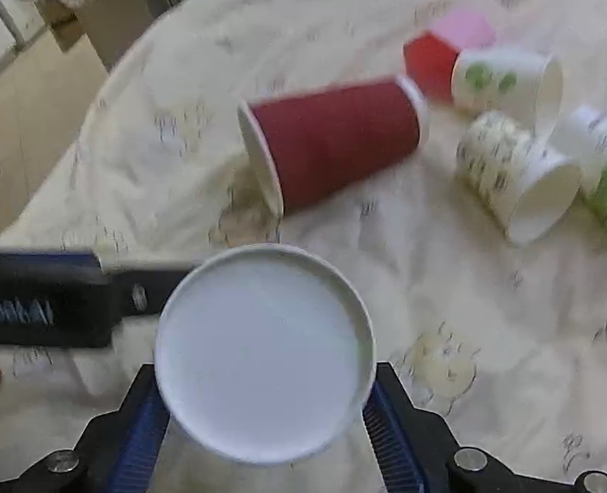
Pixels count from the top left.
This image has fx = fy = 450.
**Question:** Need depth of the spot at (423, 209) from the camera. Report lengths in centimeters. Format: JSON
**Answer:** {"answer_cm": 31.4}

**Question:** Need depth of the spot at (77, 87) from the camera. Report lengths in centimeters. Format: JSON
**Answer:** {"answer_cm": 163.5}

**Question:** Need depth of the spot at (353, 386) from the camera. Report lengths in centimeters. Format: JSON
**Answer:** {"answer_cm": 10.1}

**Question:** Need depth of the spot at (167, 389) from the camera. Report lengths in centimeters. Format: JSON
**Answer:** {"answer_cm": 9.6}

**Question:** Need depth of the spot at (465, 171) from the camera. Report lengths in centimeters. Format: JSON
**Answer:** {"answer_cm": 30.3}

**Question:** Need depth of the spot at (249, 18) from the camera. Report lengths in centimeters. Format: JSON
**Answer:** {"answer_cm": 47.7}

